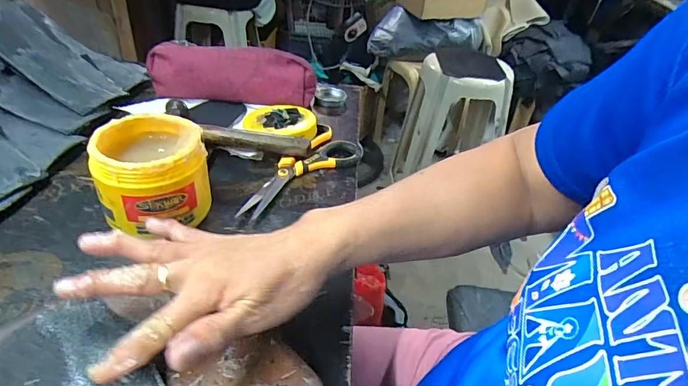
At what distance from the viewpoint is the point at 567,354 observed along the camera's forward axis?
18.8 cm

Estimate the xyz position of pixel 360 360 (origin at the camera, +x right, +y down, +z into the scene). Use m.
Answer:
(0.016, 0.165, 0.422)

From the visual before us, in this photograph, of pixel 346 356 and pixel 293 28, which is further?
pixel 293 28

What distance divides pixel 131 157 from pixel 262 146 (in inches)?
5.66

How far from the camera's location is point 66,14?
136.0cm

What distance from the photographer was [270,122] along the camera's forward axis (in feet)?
1.75

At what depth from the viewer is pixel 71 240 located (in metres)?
0.38

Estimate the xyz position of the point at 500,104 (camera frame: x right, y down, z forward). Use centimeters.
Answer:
(46.0, -26.1, 126.7)

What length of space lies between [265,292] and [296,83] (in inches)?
15.45

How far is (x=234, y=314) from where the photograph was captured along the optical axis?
0.860 feet

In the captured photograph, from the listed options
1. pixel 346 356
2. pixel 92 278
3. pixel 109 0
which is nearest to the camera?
pixel 92 278

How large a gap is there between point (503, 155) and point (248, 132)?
0.935ft

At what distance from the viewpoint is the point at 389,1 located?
1.88 m

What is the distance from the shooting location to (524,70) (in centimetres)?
156.5

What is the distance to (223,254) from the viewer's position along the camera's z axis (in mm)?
290

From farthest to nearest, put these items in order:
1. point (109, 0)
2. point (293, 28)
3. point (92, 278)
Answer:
point (293, 28) > point (109, 0) > point (92, 278)

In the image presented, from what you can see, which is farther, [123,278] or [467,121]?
[467,121]

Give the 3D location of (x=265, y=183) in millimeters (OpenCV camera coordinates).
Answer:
(-88, -11, 479)

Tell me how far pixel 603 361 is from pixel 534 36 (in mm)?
1682

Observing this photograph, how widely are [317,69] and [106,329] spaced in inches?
56.17

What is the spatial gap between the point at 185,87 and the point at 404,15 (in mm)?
1176

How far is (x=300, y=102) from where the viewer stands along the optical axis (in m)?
0.61

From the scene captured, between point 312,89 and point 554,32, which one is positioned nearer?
point 312,89
